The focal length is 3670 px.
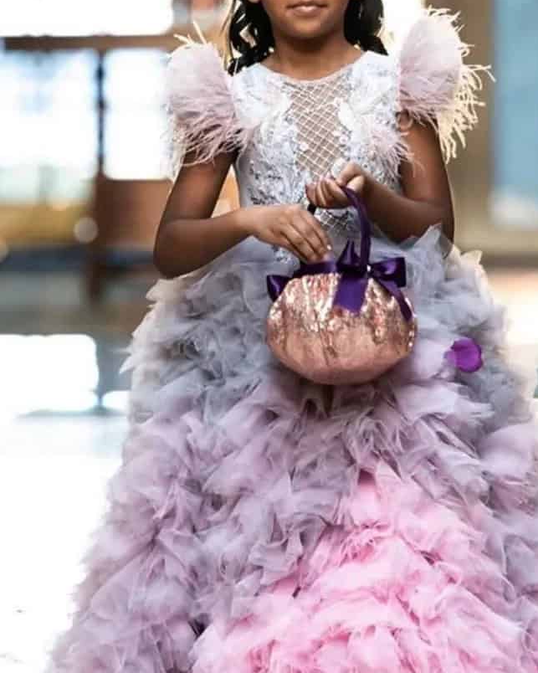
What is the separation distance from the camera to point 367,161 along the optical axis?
4.35 metres

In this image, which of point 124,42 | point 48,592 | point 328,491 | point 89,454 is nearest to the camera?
point 328,491

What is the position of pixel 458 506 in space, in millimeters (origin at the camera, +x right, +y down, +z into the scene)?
(213, 191, 4128)

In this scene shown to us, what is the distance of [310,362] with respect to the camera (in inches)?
157

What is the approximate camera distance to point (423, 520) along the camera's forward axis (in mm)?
4069

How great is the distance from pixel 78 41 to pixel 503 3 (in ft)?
7.61

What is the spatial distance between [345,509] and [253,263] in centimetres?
38

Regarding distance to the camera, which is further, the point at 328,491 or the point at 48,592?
the point at 48,592

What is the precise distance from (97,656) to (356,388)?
0.42 meters

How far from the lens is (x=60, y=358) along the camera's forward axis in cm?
1158

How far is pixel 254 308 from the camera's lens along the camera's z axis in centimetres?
429

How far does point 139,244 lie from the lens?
14290 millimetres

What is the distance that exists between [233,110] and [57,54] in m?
11.7

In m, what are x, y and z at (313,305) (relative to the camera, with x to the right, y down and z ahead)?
(0.05, -0.03, 3.99)

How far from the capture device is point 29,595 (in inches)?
253

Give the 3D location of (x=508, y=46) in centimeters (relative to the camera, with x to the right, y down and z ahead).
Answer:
(106, -128, 1616)

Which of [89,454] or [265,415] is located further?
[89,454]

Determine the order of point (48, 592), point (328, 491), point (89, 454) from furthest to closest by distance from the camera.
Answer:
point (89, 454) → point (48, 592) → point (328, 491)

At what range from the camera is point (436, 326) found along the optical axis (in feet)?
13.9

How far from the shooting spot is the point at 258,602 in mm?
4054

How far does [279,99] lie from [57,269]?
11.5 metres

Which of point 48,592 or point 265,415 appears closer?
point 265,415

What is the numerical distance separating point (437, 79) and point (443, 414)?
1.44ft
